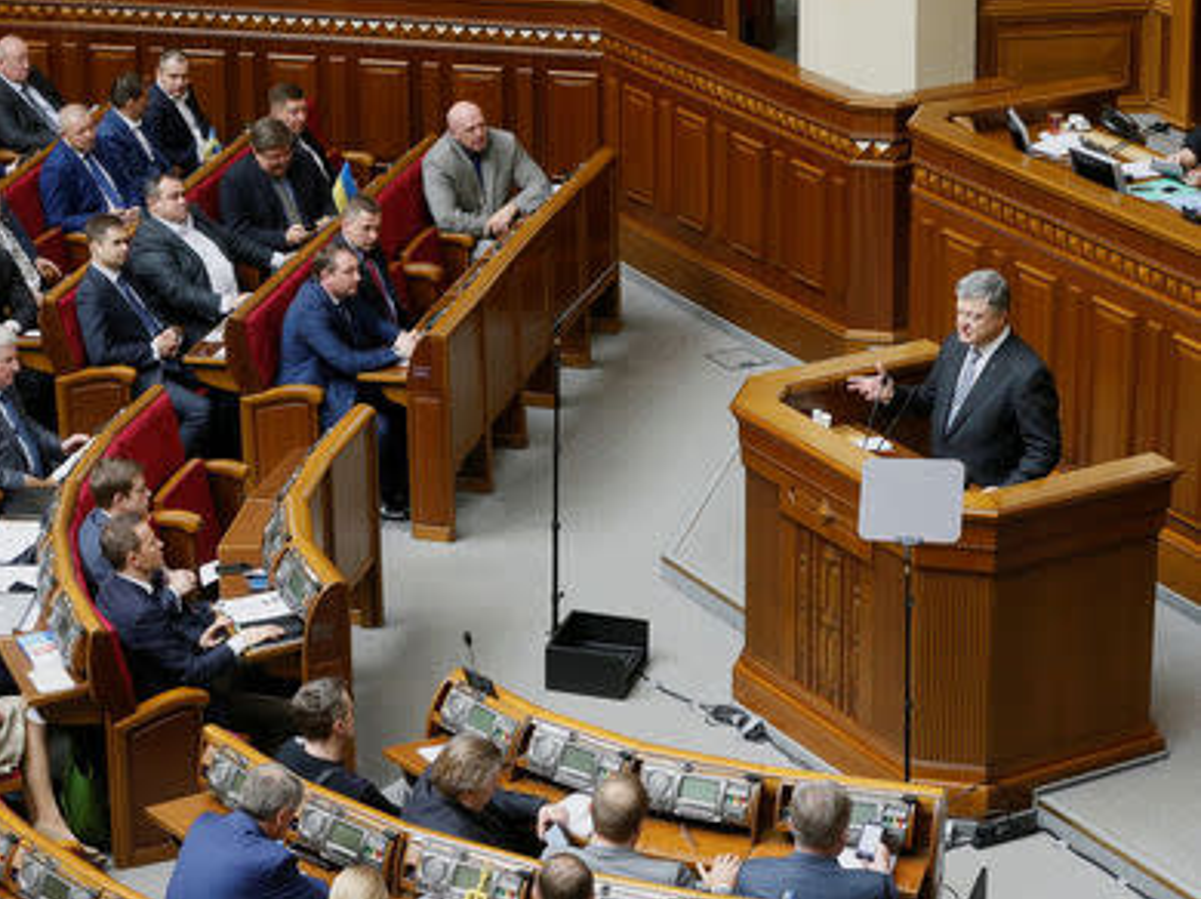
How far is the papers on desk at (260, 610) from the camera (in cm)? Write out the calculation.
Edges: (220, 613), (286, 601)
Real size ≈ 21.5 cm
Size in the image = √((286 − 220)² + (613 − 601)²) = 67 px
Focal length ≈ 5060 px
Depth = focal length × real size ÷ size in the image = 5060 × 21.5 ÷ 67 = 1623.7 cm
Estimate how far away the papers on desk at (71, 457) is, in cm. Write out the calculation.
Edges: (91, 439), (53, 481)
Real size ≈ 20.7 cm
Size in the image = √((91 − 53)² + (481 − 439)²) = 57 px
Depth = focal length × real size ÷ size in the image = 5060 × 20.7 ÷ 57 = 1837.6 cm
